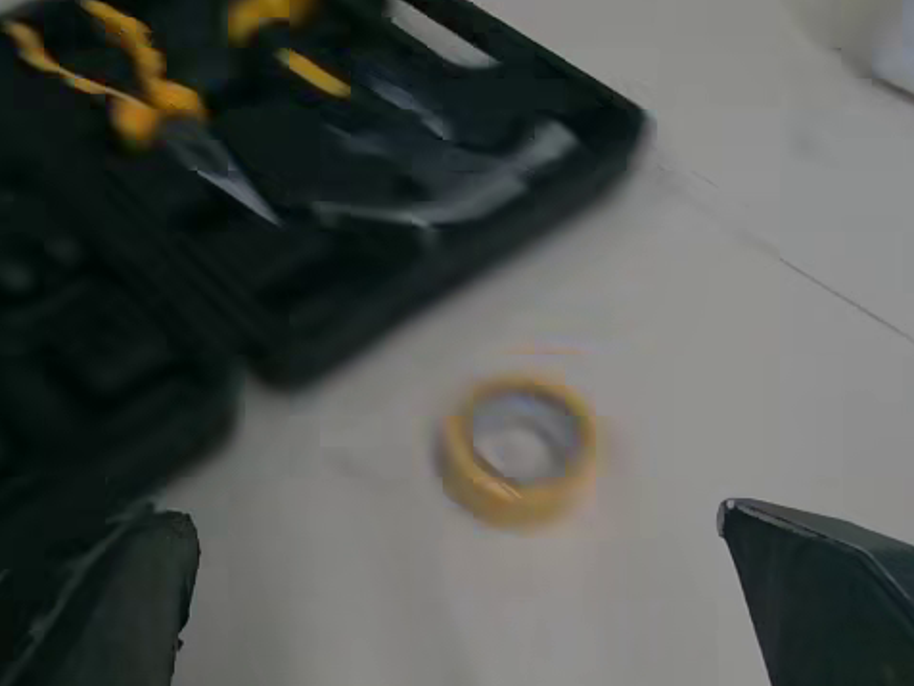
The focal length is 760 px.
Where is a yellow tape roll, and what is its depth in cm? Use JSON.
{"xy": [520, 441], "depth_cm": 23.1}
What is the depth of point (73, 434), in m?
0.218
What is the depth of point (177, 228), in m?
0.251
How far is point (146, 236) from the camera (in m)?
0.249
